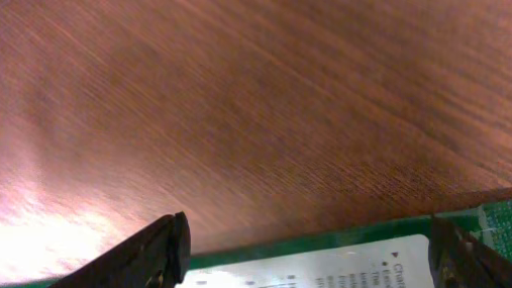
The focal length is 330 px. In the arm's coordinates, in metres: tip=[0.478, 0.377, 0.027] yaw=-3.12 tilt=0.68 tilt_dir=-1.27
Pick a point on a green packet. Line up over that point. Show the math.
Green packet: at (363, 263)
Spot straight below the gripper: (318, 226)
Gap right in the image ≈ 0.016 m
Gap up in the image ≈ -0.011 m
Image right, in the arm's axes = (cos(yaw), sin(yaw)) = (cos(-3.12), sin(-3.12)) = (-1.000, -0.022)
Image up, in the arm's axes = (-sin(yaw), cos(yaw)) = (0.022, -1.000)
Move = gap right × image right + gap up × image up = 0.016 × (-1.000, -0.022) + (-0.011) × (0.022, -1.000) = (-0.016, 0.011) m
New position = tip + move = (0.478, 0.377) + (-0.016, 0.011) = (0.462, 0.388) m
Length of the move = √((-0.016)² + 0.011²) = 0.019 m
Lined up before the move (within 0.02 m)? 0.019 < 0.02, so yes
